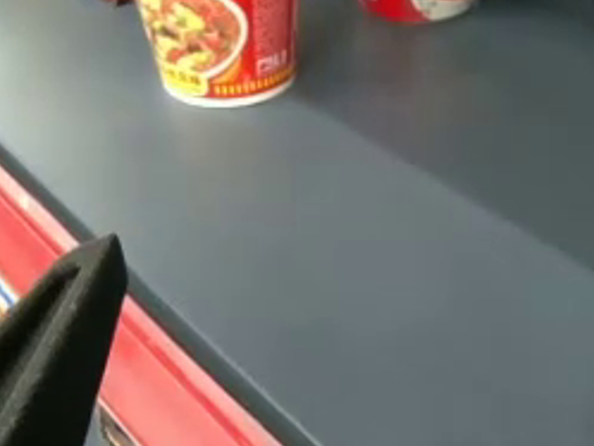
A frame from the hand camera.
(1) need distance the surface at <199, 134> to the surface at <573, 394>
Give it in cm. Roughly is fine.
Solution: 22
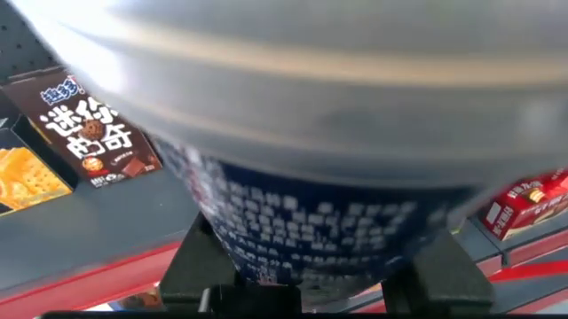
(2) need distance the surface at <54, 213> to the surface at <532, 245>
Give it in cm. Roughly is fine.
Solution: 90
